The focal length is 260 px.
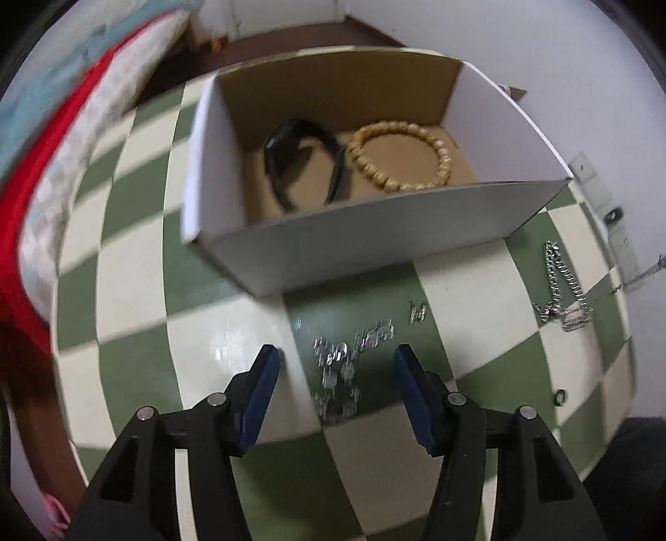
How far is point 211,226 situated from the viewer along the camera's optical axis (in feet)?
0.294

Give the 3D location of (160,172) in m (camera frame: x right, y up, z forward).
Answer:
(-0.153, 0.097, 0.170)

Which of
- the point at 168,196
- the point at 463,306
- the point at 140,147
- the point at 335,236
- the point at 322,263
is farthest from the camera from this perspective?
the point at 140,147

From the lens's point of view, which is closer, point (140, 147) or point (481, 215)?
point (481, 215)

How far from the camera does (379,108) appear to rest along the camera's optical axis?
162mm

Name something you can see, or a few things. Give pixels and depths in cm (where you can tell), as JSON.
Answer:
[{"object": "open cardboard box", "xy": [366, 237], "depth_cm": 10.3}, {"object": "dark ring", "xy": [561, 397]}, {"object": "wooden bead bracelet", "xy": [400, 156]}, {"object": "heavy silver chain", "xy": [562, 287]}, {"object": "small silver earring", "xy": [417, 312], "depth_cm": 13.8}, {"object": "small silver charm bracelet", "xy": [346, 362]}]

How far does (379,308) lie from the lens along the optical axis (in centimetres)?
13.8

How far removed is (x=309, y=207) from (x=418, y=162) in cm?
9.0

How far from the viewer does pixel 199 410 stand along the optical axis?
67 mm

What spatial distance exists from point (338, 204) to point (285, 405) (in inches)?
4.08

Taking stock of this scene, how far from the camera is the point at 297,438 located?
11.6cm

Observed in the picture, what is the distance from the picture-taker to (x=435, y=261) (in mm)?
147

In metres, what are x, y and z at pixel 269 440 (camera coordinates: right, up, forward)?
(-0.035, -0.085, 0.116)

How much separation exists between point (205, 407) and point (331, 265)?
8.2 cm

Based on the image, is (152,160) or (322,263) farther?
(152,160)

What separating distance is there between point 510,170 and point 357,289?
0.418 ft

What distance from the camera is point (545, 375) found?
124 millimetres

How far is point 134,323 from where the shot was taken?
0.432 feet
